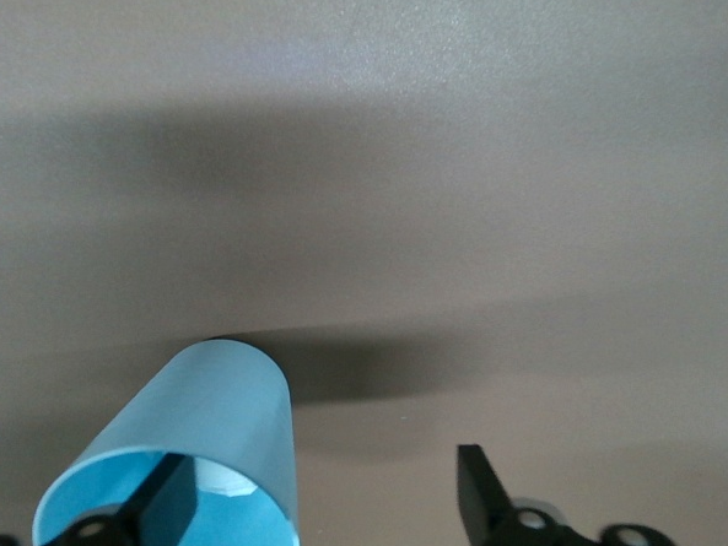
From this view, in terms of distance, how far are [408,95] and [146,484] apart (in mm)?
151

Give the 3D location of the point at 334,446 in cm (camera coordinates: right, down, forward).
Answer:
(-1.4, 8.4, 22.8)

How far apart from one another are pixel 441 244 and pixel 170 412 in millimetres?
118

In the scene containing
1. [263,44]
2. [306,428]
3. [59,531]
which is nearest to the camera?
[59,531]

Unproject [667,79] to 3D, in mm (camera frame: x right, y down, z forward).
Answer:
(112, -72, 176)

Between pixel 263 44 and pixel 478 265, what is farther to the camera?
pixel 478 265

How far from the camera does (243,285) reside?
197 millimetres

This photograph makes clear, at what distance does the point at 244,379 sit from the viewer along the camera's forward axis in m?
0.180

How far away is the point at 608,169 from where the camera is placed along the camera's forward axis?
187 millimetres

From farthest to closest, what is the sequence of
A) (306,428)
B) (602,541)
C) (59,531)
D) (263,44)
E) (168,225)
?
(306,428) → (168,225) → (263,44) → (59,531) → (602,541)

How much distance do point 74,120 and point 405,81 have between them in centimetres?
12.2

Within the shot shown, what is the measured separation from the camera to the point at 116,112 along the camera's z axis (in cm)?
17.2

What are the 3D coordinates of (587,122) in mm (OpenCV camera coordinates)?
(84, -57, 181)

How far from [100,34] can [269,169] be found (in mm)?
72

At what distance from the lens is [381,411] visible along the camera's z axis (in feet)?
0.729

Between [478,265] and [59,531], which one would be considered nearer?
[59,531]

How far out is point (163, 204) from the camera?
18.4 cm

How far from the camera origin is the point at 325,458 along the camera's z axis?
23.0 cm

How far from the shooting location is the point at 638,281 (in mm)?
205

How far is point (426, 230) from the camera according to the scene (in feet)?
0.631

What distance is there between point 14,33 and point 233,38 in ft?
0.244

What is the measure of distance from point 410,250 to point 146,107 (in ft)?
0.370

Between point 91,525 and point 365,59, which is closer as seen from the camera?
point 91,525
